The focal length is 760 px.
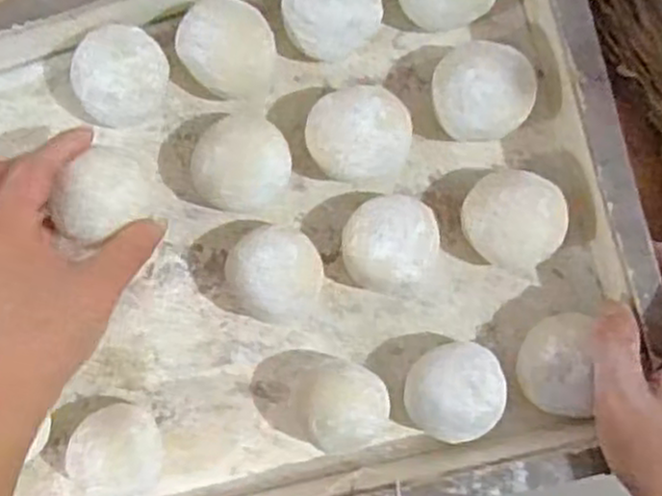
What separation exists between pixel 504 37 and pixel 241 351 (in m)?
0.24

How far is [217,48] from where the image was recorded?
1.351 feet

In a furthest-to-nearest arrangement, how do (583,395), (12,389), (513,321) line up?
(513,321) > (583,395) > (12,389)

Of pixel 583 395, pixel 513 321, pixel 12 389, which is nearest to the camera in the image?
pixel 12 389

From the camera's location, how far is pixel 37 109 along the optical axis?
470 mm

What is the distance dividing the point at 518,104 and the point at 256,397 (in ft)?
0.75

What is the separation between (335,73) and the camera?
0.46 metres

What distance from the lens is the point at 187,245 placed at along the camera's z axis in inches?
18.34

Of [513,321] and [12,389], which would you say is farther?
[513,321]

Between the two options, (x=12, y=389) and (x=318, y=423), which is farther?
(x=318, y=423)

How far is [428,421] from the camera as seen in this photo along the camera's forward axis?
0.41m

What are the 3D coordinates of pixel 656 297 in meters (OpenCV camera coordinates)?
(0.167, 0.026, 0.396)

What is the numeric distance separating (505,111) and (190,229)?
0.20 meters

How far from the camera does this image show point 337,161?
41.8 centimetres

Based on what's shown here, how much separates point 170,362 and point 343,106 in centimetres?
18.9

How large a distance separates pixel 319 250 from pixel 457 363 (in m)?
0.10

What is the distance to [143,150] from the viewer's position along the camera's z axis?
0.47 meters

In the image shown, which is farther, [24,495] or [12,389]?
[24,495]

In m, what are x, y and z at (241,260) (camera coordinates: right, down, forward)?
(-0.049, 0.007, 0.419)

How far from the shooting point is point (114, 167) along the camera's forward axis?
40.2 centimetres

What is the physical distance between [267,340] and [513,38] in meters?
0.23

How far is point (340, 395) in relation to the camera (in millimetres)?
411

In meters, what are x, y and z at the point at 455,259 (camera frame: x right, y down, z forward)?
(0.073, 0.007, 0.451)
